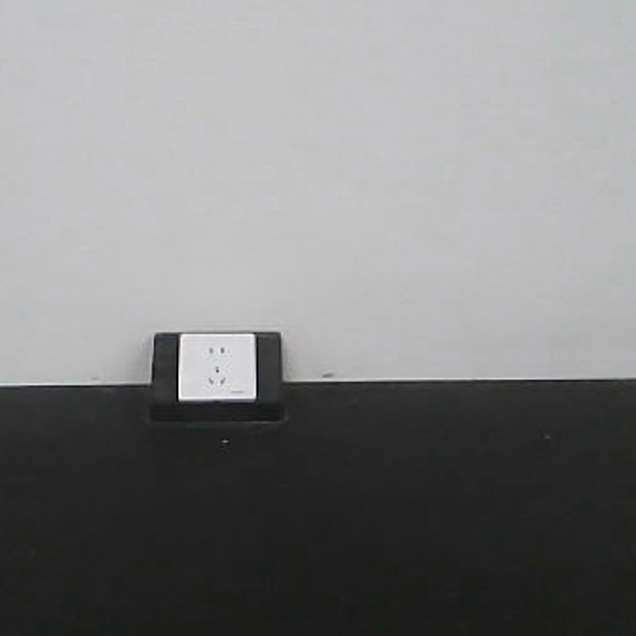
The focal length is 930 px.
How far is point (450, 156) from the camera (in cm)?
100.6
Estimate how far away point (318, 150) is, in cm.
99.8
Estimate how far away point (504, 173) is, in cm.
101.3
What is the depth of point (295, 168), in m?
1.007
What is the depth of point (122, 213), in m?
1.020
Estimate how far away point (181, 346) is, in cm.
105.2
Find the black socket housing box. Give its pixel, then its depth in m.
(223, 376), 1.035 m
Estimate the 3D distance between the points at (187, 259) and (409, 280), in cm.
25.3
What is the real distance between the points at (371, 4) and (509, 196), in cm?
25.5
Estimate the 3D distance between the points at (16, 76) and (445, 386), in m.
0.588
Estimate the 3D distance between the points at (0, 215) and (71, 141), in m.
0.115
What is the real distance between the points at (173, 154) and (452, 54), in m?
0.309
